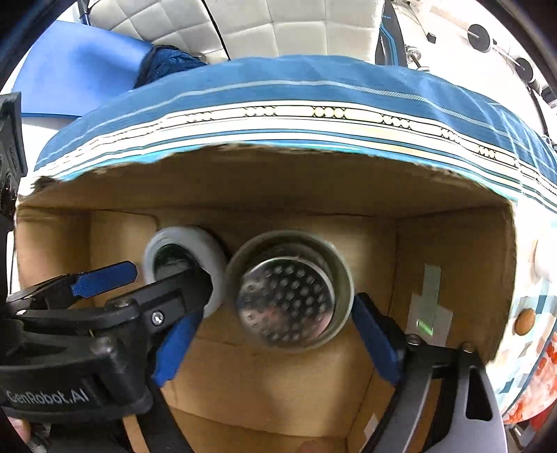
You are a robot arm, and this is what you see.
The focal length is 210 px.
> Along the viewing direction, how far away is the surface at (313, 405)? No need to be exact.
15 centimeters
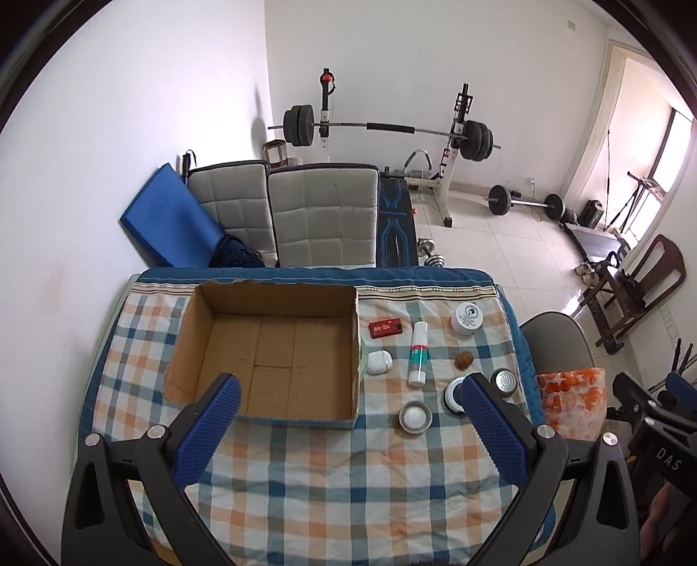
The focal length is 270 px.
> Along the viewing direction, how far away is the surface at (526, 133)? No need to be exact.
171 centimeters
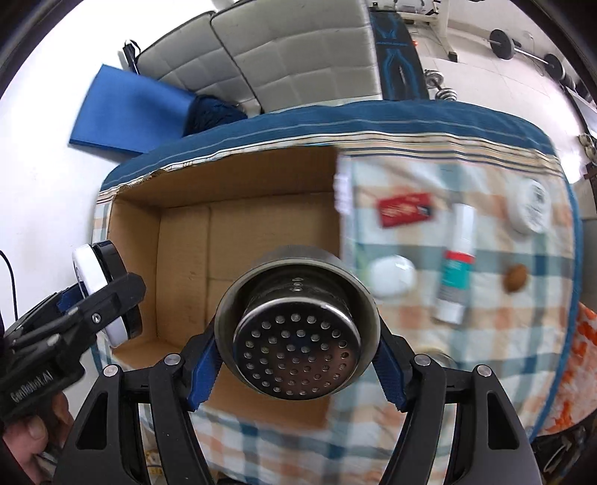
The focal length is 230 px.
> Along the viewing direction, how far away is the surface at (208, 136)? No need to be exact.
35 centimeters
